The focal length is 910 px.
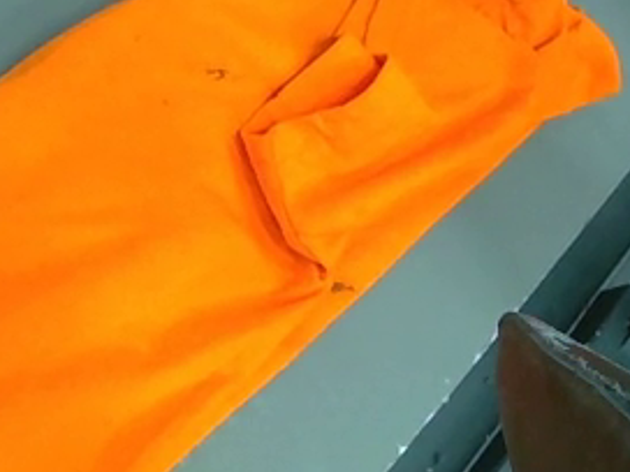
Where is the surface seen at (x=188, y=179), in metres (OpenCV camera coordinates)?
(-0.048, -0.021, 0.335)

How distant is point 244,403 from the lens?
34.8 centimetres

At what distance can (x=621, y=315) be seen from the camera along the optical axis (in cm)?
47.3

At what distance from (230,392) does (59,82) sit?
0.129 m

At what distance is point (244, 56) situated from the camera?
35.5 centimetres

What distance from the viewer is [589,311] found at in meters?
0.482

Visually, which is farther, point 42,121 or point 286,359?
point 286,359

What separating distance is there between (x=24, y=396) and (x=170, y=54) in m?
0.136

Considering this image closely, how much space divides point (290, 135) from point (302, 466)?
0.130m

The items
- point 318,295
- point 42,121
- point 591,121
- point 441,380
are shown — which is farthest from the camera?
point 591,121

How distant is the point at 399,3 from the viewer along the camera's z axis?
406 millimetres

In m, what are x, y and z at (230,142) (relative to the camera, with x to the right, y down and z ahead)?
(-0.033, -0.036, 0.348)

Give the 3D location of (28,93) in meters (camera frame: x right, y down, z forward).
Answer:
(-0.100, -0.050, 0.306)

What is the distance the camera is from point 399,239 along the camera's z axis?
393 mm

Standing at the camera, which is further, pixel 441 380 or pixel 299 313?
pixel 441 380

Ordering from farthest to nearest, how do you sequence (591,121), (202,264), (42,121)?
(591,121)
(202,264)
(42,121)

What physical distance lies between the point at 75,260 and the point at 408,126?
15.1 cm

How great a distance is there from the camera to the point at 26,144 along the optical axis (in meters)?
0.303

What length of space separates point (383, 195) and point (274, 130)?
0.184 feet

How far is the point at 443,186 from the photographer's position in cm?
40.7

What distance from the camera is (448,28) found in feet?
1.362

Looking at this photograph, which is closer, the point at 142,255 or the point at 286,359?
the point at 142,255

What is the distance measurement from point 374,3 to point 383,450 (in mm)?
192
